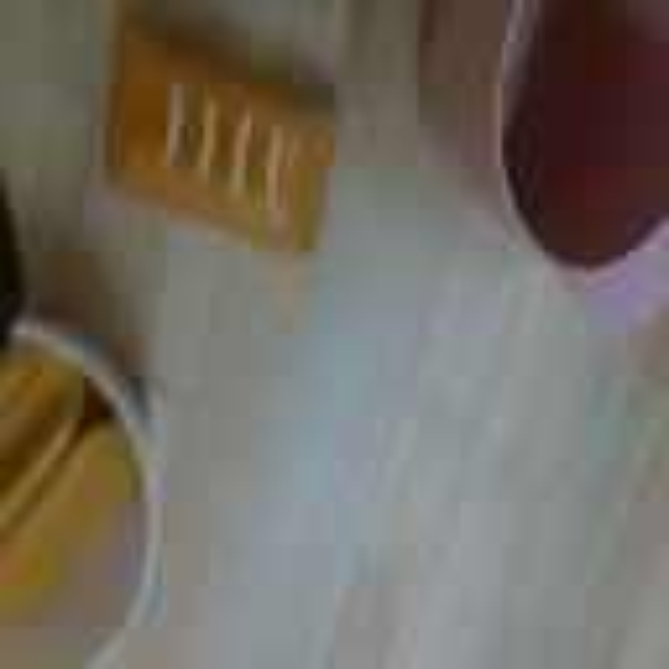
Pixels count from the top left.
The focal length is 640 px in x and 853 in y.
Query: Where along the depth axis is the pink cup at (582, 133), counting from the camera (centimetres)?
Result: 28.1 centimetres
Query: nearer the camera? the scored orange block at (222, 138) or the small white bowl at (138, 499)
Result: the scored orange block
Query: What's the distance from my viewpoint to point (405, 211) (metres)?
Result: 0.306 metres
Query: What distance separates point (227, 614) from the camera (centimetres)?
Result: 34.7 centimetres
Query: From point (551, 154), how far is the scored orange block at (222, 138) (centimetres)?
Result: 14.8 centimetres
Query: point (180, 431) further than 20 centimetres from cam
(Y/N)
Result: Y
